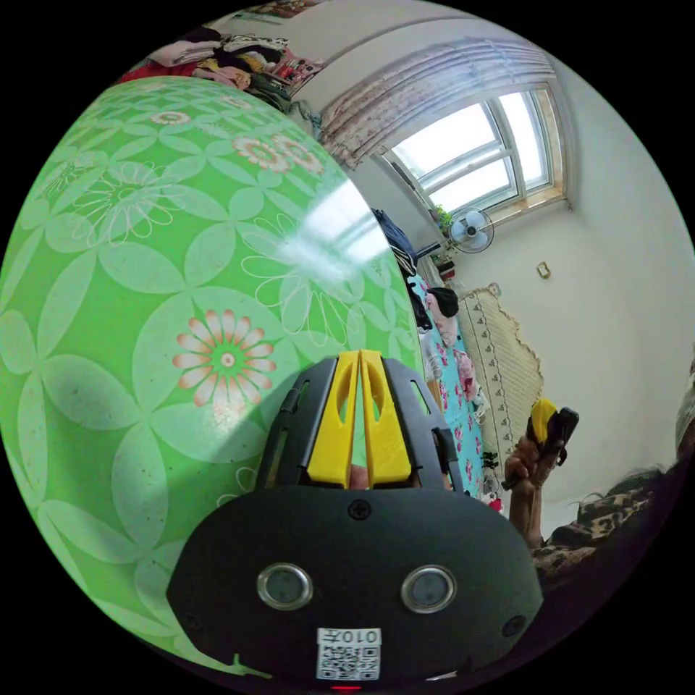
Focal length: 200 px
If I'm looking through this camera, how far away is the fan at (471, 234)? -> 7.2 ft
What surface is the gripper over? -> A shiny green floral-patterned surface
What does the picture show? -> A fisheye view of a black gripper with yellow fingers over a green floral surface, in a room with a window, a fan, piles of clothes and a person's raised hand holding a black and yellow device.
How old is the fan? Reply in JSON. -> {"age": null, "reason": "can't be told from the photo"}
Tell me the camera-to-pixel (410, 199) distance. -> 7.3 ft
